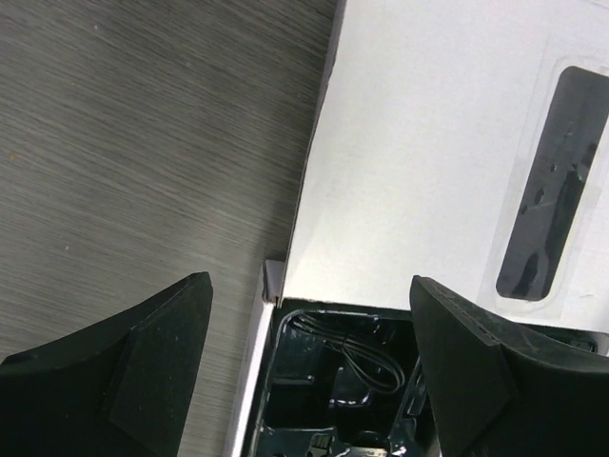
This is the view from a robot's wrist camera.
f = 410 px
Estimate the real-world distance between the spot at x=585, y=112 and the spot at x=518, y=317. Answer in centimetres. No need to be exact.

14 cm

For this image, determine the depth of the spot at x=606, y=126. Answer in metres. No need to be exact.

0.25 m

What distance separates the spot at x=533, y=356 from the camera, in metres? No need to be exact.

0.07 m

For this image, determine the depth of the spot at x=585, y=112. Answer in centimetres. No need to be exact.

25 cm

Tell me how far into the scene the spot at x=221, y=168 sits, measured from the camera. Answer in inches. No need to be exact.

11 in

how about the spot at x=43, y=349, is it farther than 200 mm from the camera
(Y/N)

N

